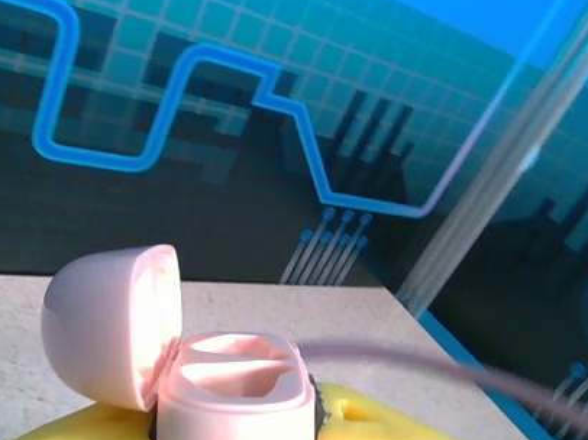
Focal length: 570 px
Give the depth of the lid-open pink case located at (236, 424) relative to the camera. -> 6.3 centimeters
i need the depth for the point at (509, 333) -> 87.8 centimeters
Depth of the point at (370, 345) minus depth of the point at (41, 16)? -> 33.1 centimeters
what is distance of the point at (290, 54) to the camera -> 60.8 centimeters
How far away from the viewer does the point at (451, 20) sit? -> 69.8 centimeters
